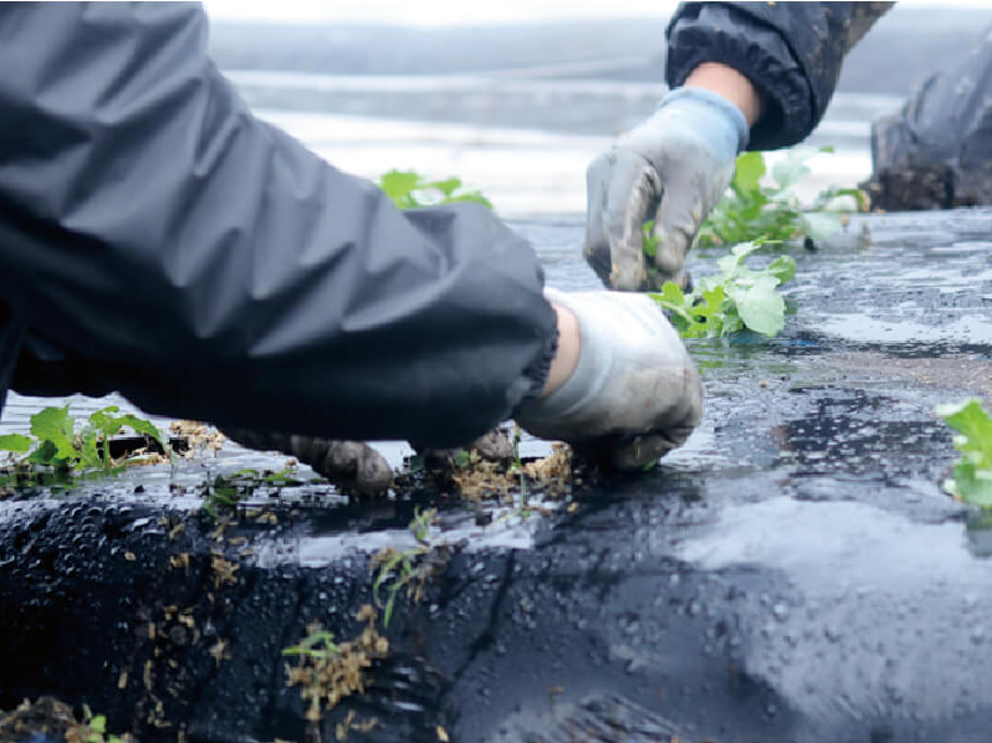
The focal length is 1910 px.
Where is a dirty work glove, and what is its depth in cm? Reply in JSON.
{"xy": [659, 186], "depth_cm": 136.0}
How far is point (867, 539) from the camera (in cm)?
88.9
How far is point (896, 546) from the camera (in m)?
0.882
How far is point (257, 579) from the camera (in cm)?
93.8
